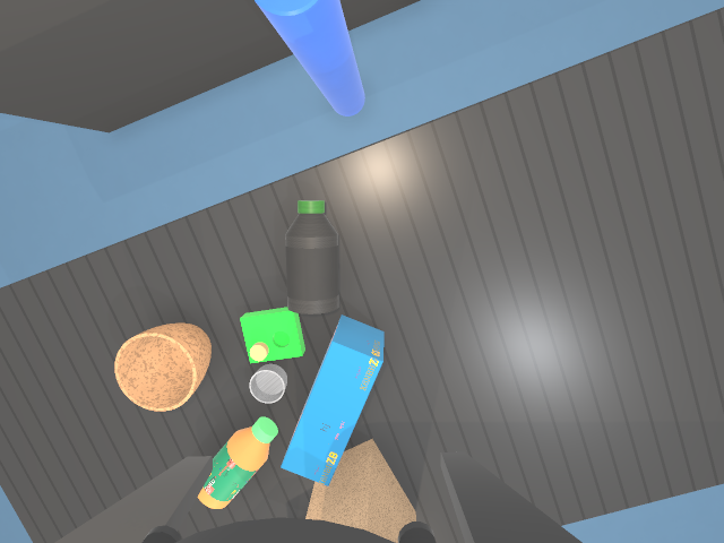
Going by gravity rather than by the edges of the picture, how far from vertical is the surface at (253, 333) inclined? 90°
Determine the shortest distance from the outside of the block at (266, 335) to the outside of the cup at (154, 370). 45 mm
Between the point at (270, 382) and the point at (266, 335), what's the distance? 71 mm
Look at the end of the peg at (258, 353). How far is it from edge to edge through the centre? 20 mm
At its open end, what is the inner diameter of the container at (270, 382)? 40 mm
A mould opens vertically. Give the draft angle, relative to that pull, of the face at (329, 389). 90°
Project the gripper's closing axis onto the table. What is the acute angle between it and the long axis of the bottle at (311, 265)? 89°
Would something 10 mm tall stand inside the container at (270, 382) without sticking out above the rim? yes
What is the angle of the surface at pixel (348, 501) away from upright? 0°
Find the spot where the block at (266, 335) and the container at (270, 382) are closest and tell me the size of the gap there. 10 mm
